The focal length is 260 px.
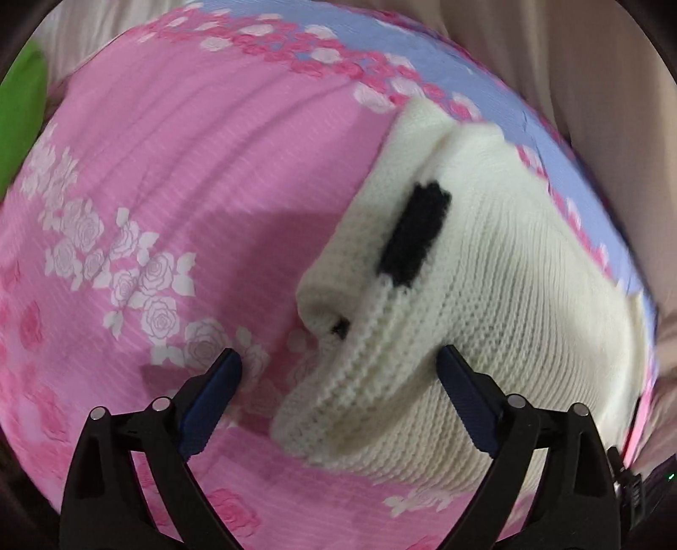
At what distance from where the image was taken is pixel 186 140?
0.128 m

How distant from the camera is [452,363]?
0.092 metres

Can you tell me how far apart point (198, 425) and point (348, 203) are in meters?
0.129

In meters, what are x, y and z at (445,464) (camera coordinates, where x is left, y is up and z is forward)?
(-0.053, -0.093, 0.095)

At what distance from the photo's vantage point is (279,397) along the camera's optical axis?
4.30 inches

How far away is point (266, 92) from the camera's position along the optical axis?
0.154 m

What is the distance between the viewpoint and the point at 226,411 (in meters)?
0.101

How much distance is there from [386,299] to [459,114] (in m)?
0.229

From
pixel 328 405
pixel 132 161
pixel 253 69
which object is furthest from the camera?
pixel 253 69

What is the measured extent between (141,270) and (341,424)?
0.119m

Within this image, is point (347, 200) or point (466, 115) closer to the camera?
point (347, 200)

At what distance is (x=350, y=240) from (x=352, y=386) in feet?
0.186

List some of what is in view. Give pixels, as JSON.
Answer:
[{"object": "knit sweater", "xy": [508, 296]}]

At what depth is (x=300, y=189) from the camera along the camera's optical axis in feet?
0.451

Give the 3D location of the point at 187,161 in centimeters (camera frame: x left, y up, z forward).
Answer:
(8.9, 6.7, 12.5)

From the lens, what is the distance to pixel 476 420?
0.070 meters

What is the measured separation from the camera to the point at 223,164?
5.09 inches

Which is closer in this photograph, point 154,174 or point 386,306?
point 386,306
